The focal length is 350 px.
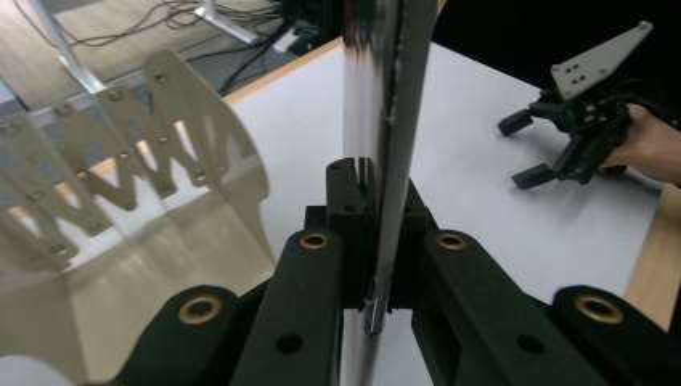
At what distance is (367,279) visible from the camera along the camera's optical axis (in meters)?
0.086

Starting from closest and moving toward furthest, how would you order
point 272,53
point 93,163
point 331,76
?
point 93,163 → point 331,76 → point 272,53

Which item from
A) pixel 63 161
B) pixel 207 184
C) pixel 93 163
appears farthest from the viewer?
pixel 207 184

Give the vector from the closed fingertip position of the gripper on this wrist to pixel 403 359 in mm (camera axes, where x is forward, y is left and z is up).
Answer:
(180, -43, -137)

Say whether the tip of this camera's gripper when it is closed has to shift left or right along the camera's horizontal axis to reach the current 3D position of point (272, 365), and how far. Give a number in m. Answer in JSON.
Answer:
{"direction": "left", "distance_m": 0.019}

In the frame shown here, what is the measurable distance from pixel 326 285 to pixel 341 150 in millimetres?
388

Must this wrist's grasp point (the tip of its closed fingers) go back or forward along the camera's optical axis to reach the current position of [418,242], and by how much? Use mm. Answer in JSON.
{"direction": "back", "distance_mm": 26}

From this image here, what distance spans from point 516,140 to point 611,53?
0.149 meters

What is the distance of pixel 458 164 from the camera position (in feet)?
1.430

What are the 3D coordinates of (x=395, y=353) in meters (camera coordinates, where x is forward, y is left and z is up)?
(0.294, -0.047, -0.135)

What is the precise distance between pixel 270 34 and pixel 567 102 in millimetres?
1898

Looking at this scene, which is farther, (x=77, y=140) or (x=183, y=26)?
(x=183, y=26)

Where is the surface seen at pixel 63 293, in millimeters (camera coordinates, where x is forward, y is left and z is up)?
(308, 247, -89)

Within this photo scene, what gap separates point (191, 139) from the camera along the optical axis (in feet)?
1.079

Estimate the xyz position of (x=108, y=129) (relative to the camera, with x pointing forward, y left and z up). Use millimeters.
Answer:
(285, 191, 52)

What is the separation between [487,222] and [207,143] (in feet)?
0.986

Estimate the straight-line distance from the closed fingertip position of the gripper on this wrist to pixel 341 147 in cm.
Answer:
34.3

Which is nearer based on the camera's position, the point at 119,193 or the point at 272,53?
the point at 119,193

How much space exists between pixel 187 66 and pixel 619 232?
18.02 inches

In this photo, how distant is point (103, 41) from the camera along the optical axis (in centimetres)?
186.7

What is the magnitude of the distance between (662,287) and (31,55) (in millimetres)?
2448

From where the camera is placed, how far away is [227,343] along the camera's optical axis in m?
0.057

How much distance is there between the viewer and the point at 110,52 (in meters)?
1.802

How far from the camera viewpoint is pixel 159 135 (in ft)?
1.022

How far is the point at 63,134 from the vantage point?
0.265 metres

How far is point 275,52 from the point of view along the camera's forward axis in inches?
73.44

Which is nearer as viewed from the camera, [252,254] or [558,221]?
[252,254]
